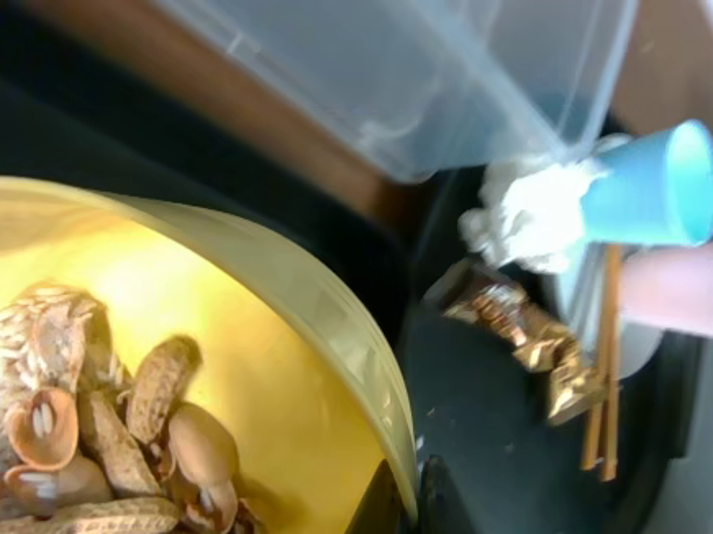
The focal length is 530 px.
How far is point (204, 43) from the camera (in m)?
0.217
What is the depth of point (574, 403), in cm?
36.2
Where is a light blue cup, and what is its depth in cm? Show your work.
Location: (649, 205)
Edge pixels: (652, 135), (652, 244)
Apparent size = 244 - 135 = 109 px
Actual size ≈ 6.9 cm
Depth = focal length × actual size / apparent size = 530 × 6.9 / 109 = 33.6 cm
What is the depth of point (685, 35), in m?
0.550
